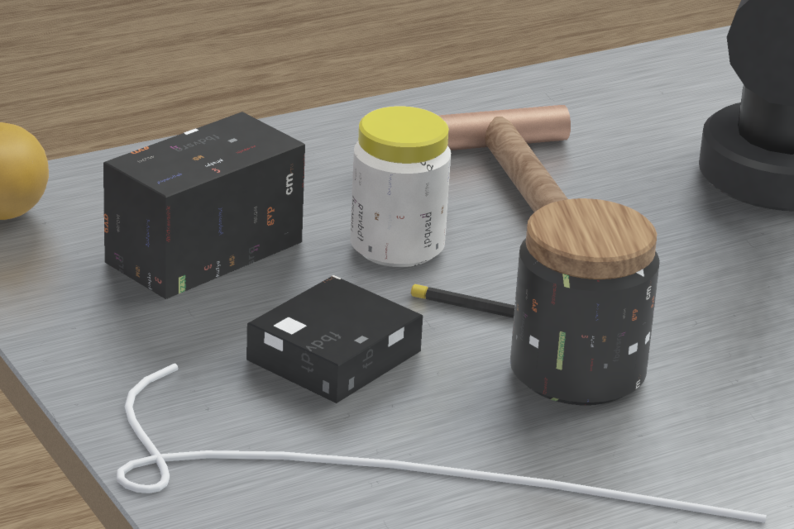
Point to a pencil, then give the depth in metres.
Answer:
(462, 300), 1.546 metres

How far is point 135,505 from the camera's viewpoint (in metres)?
1.339

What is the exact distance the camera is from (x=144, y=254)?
5.054 ft

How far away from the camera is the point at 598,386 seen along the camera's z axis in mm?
1441

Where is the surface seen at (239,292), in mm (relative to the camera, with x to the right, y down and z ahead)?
(-104, 18, 1554)

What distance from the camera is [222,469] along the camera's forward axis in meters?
1.374

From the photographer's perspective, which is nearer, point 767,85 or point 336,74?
point 767,85

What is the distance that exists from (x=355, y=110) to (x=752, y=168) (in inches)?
12.34

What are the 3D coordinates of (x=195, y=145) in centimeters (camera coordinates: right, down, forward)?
(-13.4, -7.9, 156.8)

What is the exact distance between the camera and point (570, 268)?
1.406 meters

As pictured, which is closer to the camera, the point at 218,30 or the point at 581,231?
the point at 581,231

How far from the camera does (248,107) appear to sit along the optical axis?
11.295ft

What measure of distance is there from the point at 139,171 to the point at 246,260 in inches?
4.01

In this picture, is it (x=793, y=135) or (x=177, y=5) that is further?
(x=177, y=5)

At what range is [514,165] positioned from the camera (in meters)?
1.689

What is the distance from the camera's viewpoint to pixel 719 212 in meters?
1.685

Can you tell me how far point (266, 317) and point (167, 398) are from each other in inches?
3.29

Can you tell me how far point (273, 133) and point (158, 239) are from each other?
0.120 meters
